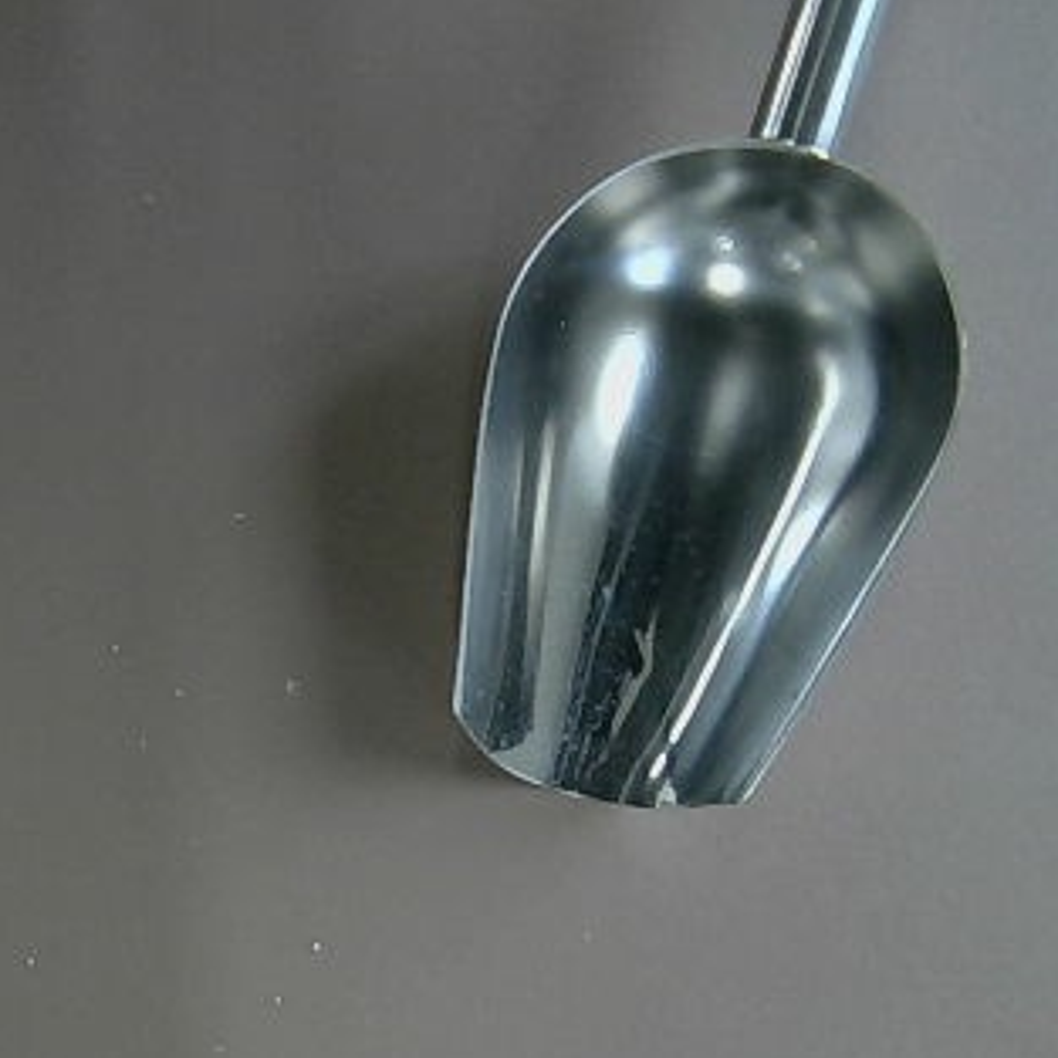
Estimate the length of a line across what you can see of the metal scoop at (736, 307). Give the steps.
Real span ≈ 17.0 cm
Edge pixels: (646, 804), (788, 22)
Apparent span = √((788 − 646)² + (804 − 22)²) = 795 px
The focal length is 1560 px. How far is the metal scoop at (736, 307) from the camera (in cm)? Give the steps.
Depth = focal length × real span ÷ apparent span = 1560 × 17.0 ÷ 795 = 33.4 cm
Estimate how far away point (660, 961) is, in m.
0.377
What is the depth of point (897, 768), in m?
0.371
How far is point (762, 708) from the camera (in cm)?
35.1
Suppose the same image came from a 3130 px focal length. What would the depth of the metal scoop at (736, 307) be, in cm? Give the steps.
Depth = focal length × real span ÷ apparent span = 3130 × 17.0 ÷ 795 = 66.9 cm
